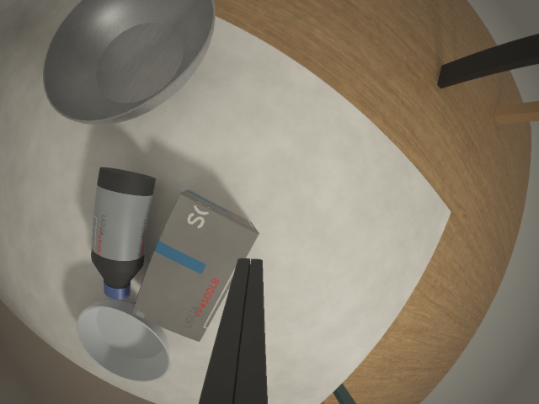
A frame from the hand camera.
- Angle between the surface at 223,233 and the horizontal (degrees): 0°
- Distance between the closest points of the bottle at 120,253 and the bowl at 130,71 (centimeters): 3.7 cm
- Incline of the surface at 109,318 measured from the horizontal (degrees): 0°
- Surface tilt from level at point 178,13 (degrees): 47°
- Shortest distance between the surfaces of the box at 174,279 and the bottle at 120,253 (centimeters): 0.8 cm
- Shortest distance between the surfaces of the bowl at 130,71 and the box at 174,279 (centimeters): 7.3 cm
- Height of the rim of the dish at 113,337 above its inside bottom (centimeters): 3.4 cm
